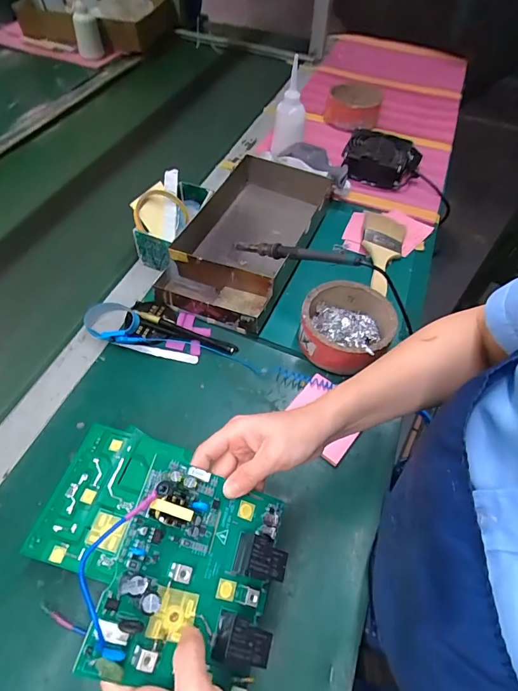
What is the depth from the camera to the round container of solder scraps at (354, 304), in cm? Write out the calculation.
Opposite edges: (299, 328), (398, 328)
Physical size across the view ≈ 13.4 cm
Apparent size = 398 - 299 = 99 px
Focal length ≈ 410 px
Distance = focal length × physical size / apparent size = 410 × 13.4 / 99 = 55.5 cm
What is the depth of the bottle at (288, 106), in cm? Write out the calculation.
Opposite edges: (296, 53), (281, 153)
Physical size across the view ≈ 19.6 cm
Apparent size = √((296 - 281)² + (153 - 53)²) = 101 px
Distance = focal length × physical size / apparent size = 410 × 19.6 / 101 = 79.6 cm
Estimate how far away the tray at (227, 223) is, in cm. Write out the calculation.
Opposite edges: (286, 166), (204, 316)
Physical size across the view ≈ 27.2 cm
Apparent size = √((286 - 204)² + (316 - 166)²) = 171 px
Distance = focal length × physical size / apparent size = 410 × 27.2 / 171 = 65.2 cm
